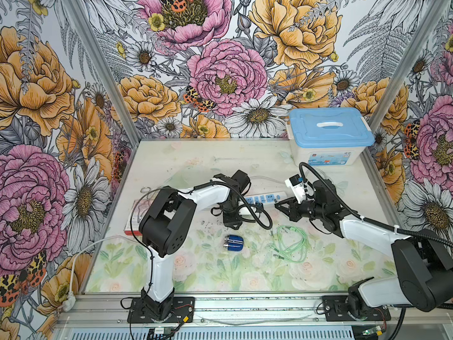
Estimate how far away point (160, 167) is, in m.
1.127
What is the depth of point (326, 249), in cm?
88.4
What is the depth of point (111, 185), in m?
1.047
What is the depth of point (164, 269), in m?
0.584
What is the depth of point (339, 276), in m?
0.820
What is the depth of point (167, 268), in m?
0.595
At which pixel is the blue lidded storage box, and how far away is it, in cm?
(317, 136), 101.6 cm
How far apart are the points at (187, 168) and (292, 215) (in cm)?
56.1
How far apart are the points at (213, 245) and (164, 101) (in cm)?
67.5
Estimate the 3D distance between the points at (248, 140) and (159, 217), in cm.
80.7
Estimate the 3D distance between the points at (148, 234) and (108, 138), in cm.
66.2
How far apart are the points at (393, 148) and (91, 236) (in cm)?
129.3
